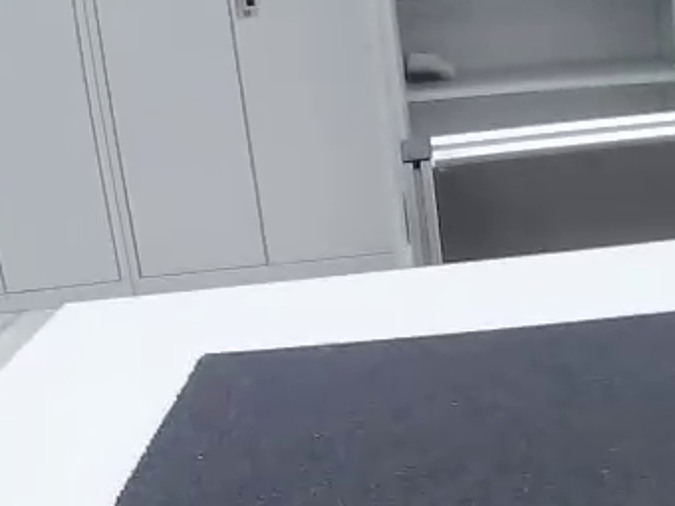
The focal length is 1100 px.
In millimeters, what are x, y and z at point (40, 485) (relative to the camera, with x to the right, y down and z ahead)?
(-205, 161, 721)

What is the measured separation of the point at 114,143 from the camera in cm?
361.0

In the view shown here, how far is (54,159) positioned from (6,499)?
307.2 cm

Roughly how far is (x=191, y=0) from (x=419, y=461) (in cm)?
297.2

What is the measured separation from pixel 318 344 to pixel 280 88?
2.670m

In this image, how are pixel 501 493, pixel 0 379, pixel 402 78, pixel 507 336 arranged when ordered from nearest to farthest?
1. pixel 501 493
2. pixel 507 336
3. pixel 0 379
4. pixel 402 78

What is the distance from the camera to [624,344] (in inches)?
32.39

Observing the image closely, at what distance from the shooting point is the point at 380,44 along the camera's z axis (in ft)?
11.229

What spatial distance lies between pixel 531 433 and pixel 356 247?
2939mm

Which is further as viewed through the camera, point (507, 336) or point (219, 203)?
point (219, 203)

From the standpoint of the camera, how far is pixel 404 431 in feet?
2.397

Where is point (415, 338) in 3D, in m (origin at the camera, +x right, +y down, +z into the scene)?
(0.065, 0.070, 0.902)

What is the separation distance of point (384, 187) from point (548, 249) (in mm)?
2102

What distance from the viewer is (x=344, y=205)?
3.601m

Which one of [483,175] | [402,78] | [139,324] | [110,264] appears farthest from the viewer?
[110,264]

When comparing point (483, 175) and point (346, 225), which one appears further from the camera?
point (346, 225)

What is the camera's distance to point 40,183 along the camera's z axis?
366.8 centimetres

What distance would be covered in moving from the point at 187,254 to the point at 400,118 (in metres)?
0.858

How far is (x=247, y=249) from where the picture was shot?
12.052 ft

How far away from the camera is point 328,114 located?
3521mm

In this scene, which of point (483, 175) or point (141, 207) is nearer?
point (483, 175)

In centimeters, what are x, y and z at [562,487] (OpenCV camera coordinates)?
(13.3, 13.8, 62.3)

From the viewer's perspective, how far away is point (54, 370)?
0.954 metres
